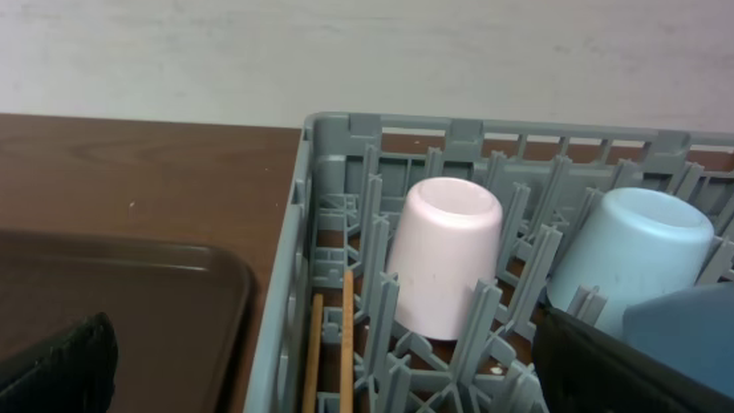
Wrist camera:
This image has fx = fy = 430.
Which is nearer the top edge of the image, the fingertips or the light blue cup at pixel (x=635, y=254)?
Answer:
the light blue cup at pixel (x=635, y=254)
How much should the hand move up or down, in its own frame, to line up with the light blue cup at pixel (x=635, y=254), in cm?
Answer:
6.3 centimetres down
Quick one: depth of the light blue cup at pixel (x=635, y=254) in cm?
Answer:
24.3 centimetres
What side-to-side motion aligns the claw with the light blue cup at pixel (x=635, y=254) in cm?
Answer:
18.2 centimetres right
